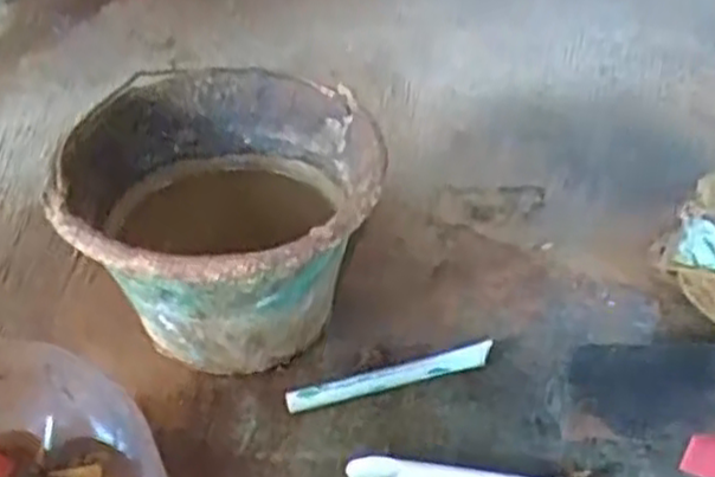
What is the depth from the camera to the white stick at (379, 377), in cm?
70.1
